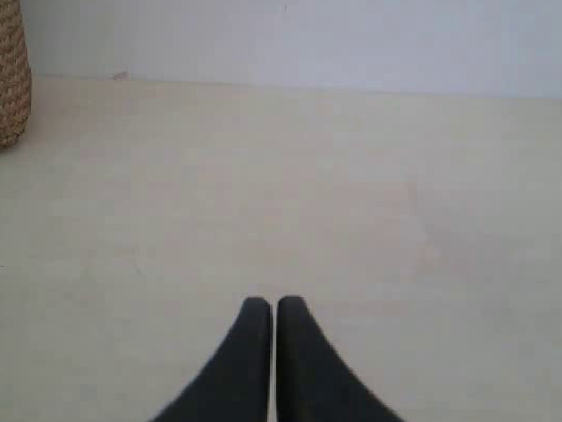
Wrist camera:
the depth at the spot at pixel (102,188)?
47.4 cm.
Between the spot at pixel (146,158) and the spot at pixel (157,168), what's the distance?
2.4 cm.
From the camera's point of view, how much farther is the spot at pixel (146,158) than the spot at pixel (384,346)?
17.6 cm.
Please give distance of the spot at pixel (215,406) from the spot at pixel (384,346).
28.7 cm.
